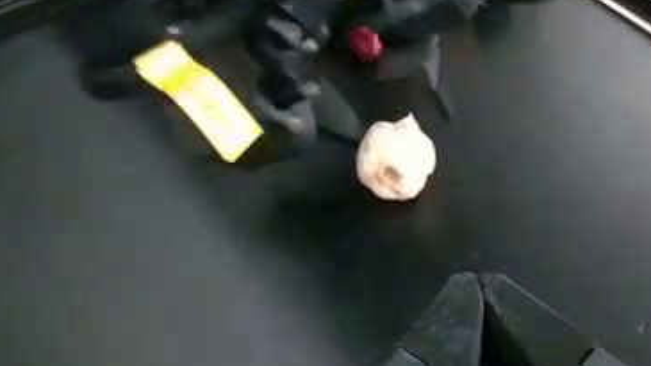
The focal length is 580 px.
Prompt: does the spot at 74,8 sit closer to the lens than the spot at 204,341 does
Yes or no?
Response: No

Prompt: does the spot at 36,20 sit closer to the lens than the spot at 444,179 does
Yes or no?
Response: No

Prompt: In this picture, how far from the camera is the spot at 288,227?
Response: About 13.8 inches

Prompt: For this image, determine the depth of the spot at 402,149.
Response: About 12.5 inches

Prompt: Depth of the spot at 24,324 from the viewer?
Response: About 13.9 inches

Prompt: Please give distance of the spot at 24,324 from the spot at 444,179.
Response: About 9.9 inches

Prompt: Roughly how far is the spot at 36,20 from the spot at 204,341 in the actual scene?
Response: About 15.5 inches

